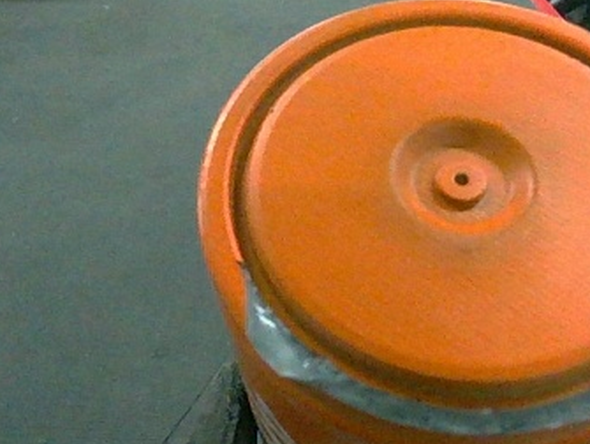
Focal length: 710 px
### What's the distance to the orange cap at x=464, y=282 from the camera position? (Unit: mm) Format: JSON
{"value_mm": 61}

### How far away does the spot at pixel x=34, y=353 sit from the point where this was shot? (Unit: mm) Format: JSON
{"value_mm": 420}

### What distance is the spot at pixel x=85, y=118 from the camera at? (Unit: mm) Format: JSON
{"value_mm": 712}

